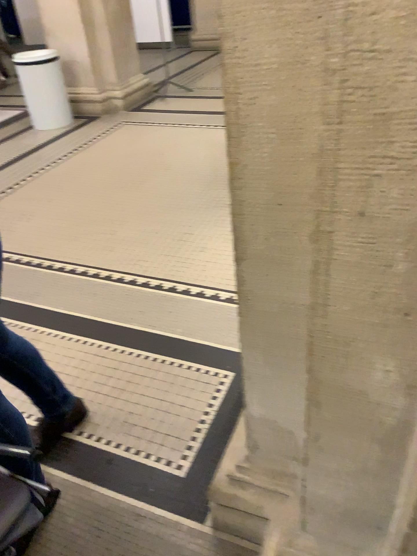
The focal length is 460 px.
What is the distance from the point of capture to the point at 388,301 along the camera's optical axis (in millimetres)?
637

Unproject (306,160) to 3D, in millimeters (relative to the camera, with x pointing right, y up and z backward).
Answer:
(154, 184, -737)

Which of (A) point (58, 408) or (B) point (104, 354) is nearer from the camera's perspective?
(A) point (58, 408)

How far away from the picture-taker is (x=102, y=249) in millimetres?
2787

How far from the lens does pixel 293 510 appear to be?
44.8 inches

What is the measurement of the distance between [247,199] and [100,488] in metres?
1.15

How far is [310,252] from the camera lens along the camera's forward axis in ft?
2.72

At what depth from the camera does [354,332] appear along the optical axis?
0.69 m

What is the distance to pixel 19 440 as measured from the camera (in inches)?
41.4

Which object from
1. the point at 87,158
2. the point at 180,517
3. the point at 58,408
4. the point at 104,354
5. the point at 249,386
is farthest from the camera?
the point at 87,158

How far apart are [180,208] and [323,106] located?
8.70ft

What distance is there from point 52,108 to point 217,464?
444cm

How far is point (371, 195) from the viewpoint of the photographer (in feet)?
1.85

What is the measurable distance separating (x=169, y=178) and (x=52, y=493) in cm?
304

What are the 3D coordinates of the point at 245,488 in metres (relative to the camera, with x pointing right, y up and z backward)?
(0.10, -0.57, -1.23)

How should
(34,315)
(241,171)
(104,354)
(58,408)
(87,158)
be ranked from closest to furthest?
(241,171) < (58,408) < (104,354) < (34,315) < (87,158)

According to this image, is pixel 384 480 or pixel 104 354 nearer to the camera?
pixel 384 480

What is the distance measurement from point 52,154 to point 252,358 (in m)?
3.89

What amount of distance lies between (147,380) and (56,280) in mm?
990

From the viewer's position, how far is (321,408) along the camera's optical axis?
0.81m

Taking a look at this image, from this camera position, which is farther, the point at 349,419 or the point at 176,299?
the point at 176,299

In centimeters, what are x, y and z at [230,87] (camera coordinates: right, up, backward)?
(3, 29, -71)

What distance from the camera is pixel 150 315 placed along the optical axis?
2.23 m
